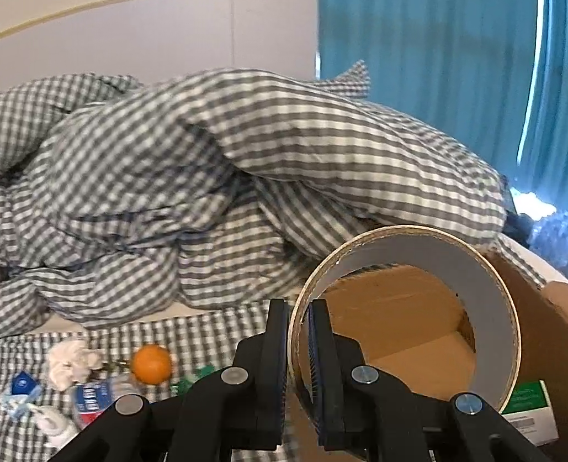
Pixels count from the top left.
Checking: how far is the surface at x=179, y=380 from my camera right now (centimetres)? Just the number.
40.4
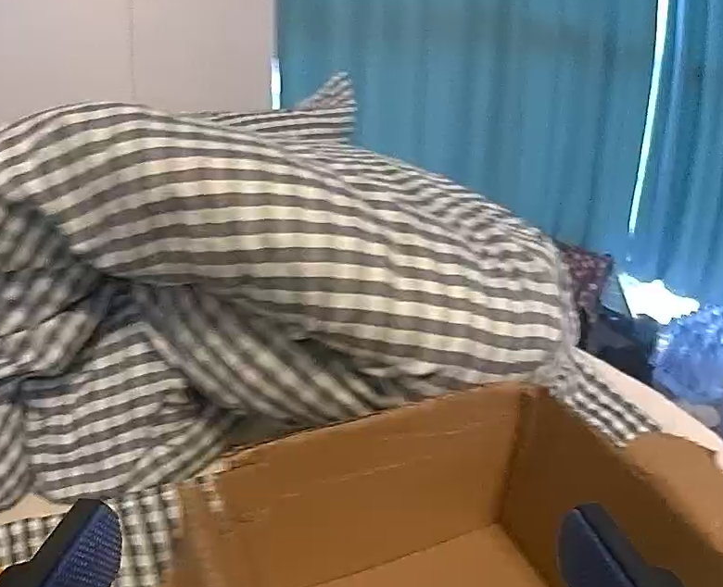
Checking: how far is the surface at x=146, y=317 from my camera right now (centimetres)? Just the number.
45.2
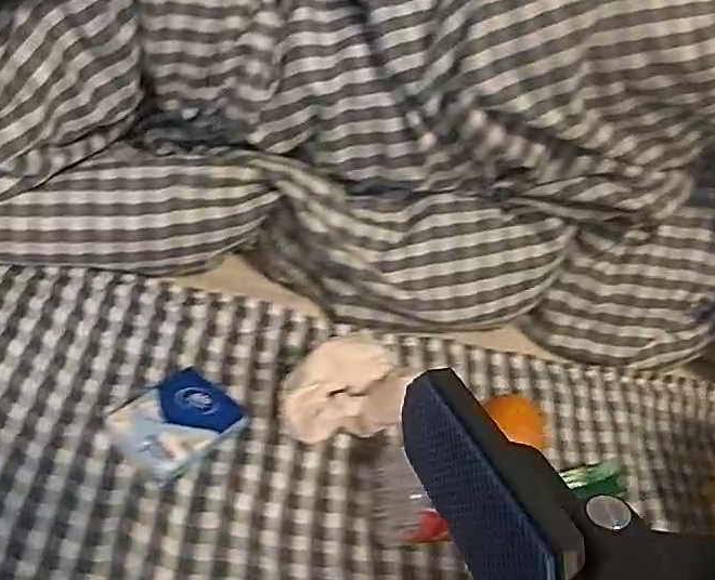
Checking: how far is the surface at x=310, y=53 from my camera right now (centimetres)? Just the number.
44.3
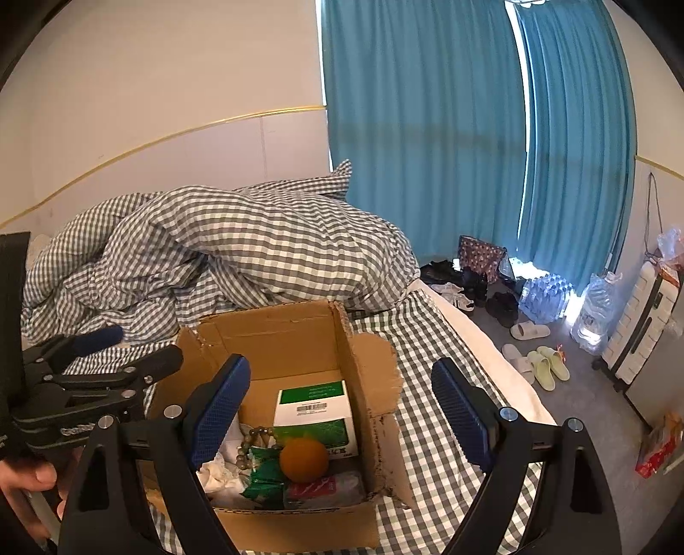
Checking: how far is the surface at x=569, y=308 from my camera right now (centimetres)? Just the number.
130.8
